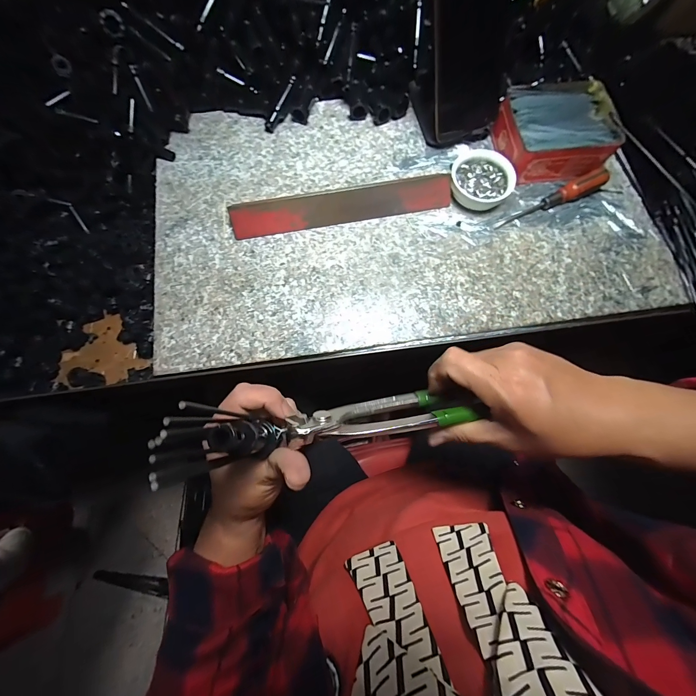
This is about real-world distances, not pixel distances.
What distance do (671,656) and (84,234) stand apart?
0.588 m

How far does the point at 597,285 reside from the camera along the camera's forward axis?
36.3 centimetres

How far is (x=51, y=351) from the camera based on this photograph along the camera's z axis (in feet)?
1.158

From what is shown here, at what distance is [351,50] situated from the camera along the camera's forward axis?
401 millimetres

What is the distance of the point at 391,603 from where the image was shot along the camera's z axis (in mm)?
206

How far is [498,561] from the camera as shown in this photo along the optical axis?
21.4 centimetres

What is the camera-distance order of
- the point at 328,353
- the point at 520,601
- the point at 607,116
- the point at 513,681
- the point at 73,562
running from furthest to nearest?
the point at 73,562, the point at 607,116, the point at 328,353, the point at 520,601, the point at 513,681

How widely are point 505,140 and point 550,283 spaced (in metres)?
0.186

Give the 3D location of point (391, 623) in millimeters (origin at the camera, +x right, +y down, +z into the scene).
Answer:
(27, 171, 195)

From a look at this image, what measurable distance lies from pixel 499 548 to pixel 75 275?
1.633 ft

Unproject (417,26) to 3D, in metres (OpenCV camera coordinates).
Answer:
(0.089, -0.410, 0.401)

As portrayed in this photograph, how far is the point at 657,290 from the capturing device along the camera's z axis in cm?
36.1

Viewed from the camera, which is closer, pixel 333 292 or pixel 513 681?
pixel 513 681

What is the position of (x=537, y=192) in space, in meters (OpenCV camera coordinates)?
(0.237, -0.195, 0.393)

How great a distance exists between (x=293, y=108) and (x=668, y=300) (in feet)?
1.675

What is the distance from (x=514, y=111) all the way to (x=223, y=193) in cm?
36.8

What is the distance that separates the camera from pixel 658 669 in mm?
145

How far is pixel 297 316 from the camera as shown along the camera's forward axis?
34.8 centimetres

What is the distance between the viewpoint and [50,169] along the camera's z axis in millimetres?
374

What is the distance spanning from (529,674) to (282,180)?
1.552 ft

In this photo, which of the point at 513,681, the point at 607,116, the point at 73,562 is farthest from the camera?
the point at 73,562

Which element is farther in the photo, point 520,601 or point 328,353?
point 328,353

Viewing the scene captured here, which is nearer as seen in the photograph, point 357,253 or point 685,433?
point 685,433
